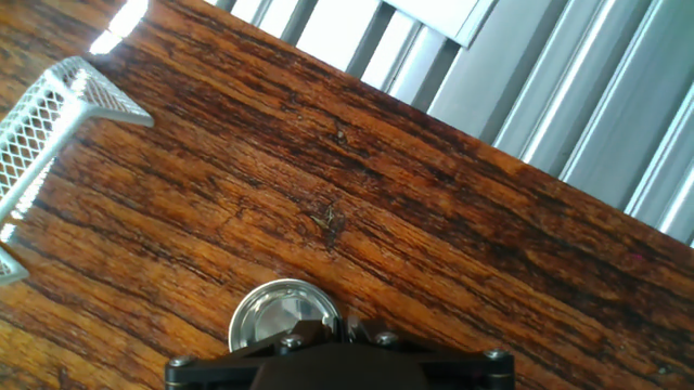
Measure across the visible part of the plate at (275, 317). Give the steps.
Actual size: about 5.9 cm
Edges: (231, 318), (334, 304)
Size in the image = sqrt((334 - 231)^2 + (318 - 304)^2) = 104 px
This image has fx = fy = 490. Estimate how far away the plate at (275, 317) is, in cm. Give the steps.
Distance = focal length * actual size / size in the image = 490 * 5.9 / 104 = 27.8 cm
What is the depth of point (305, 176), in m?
0.277
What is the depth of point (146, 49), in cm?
28.1
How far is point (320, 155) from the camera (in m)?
0.276
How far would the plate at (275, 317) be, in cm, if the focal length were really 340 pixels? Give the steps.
Distance = focal length * actual size / size in the image = 340 * 5.9 / 104 = 19.3 cm
